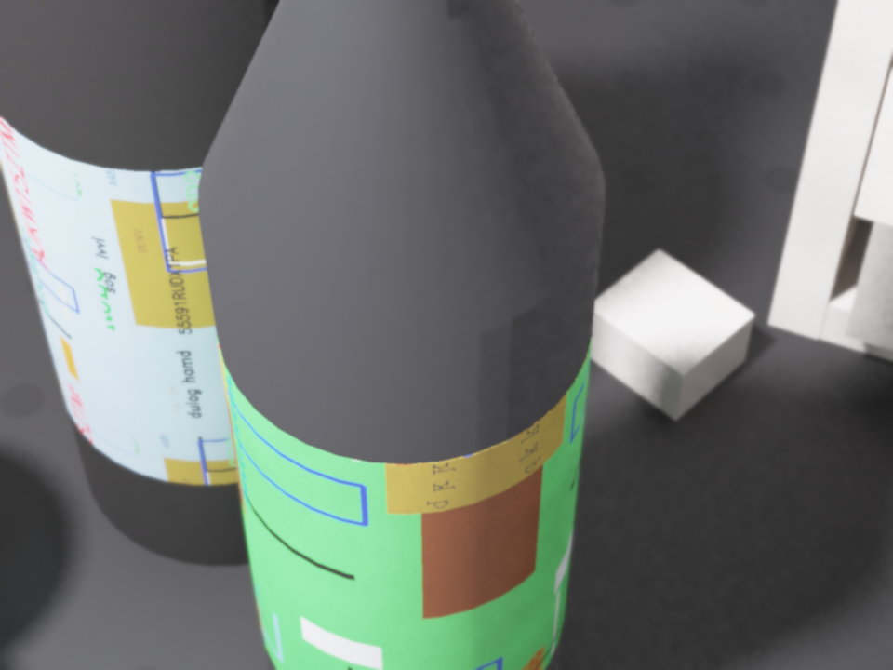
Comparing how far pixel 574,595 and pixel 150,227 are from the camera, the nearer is pixel 150,227.
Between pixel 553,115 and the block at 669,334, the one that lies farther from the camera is the block at 669,334.
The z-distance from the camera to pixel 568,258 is 31.2 cm.
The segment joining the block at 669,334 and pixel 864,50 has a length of 10.4 cm.
